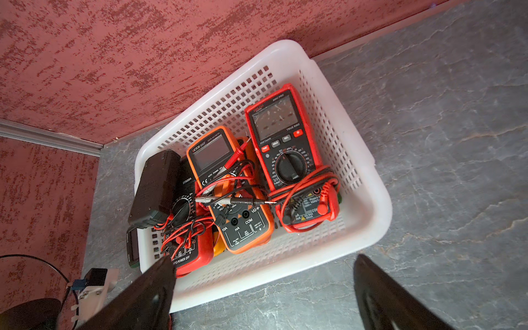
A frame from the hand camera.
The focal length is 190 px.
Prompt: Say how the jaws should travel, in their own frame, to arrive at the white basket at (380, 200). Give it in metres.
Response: Right: 0.111 m / down: 0.020 m / forward: 0.080 m

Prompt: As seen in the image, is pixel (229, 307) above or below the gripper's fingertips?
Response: Below

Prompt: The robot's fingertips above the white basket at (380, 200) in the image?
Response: No

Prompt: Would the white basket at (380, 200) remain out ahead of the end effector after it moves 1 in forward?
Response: Yes

